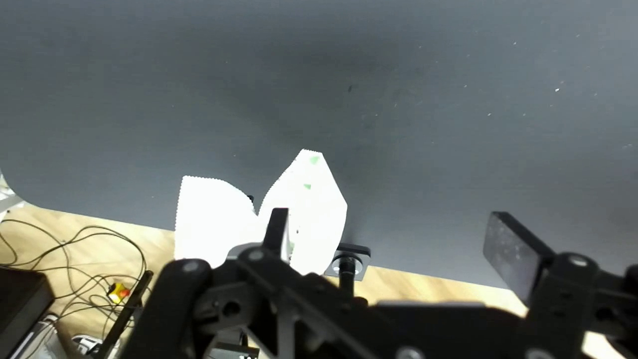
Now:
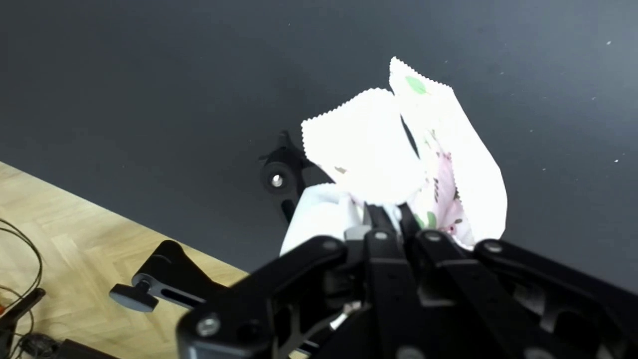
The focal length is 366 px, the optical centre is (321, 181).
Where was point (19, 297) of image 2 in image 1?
[136, 280]
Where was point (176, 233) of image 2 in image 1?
hidden
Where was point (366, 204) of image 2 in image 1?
moved
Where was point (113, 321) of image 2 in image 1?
hidden
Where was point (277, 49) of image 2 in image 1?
[228, 82]
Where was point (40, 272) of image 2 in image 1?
[143, 259]
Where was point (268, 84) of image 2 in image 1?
[232, 110]
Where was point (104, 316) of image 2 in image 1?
hidden
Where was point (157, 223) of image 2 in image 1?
hidden
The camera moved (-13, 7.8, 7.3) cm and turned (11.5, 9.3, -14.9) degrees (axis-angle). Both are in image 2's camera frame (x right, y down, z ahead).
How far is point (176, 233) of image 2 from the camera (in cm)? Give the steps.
Same point in image 1: hidden, so can't triangulate
Estimated depth ≈ 53.2 cm
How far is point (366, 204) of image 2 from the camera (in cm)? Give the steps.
Same point in image 1: it moved, so can't triangulate
Estimated depth ≈ 16.2 cm
